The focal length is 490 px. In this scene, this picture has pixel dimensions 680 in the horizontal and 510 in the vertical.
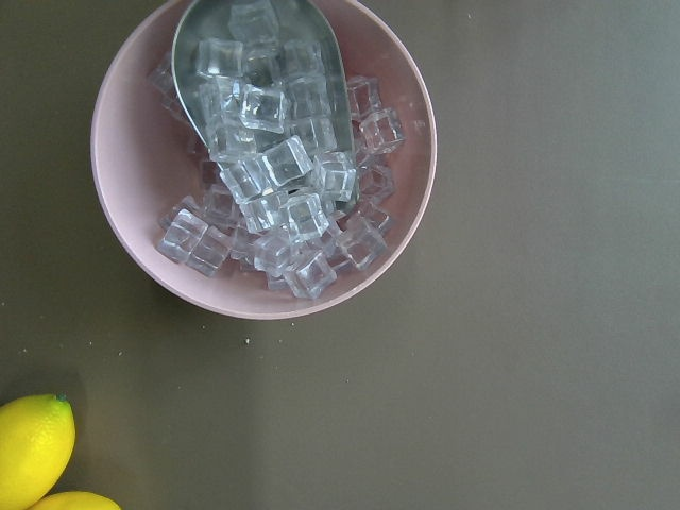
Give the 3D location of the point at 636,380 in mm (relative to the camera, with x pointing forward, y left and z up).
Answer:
(393, -237, -102)

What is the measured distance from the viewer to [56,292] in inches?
14.93

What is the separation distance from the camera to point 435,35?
384 mm

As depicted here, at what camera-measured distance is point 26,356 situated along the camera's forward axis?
1.243 ft

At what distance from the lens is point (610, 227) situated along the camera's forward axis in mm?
390

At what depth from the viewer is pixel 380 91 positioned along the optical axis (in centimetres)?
32.9

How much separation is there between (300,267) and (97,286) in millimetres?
181

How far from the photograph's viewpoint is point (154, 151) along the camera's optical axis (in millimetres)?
333

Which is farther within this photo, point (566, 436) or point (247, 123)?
point (566, 436)

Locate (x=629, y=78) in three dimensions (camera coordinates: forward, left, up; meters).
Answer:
(0.389, -0.229, 0.139)

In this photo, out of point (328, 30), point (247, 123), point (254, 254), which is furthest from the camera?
point (254, 254)

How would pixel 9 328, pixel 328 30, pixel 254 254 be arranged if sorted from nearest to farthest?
pixel 328 30
pixel 254 254
pixel 9 328

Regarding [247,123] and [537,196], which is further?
[537,196]

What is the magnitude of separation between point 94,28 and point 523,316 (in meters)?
0.403

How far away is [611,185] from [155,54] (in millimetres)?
347

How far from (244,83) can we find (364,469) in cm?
29.8

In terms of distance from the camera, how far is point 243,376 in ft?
1.259

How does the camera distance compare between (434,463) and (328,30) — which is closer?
(328,30)

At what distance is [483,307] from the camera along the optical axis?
38.8cm

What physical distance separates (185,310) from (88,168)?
133 millimetres

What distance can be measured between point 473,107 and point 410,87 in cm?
10.8

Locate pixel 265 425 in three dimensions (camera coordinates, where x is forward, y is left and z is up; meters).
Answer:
(0.385, 0.060, -0.135)

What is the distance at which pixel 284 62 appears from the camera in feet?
0.961
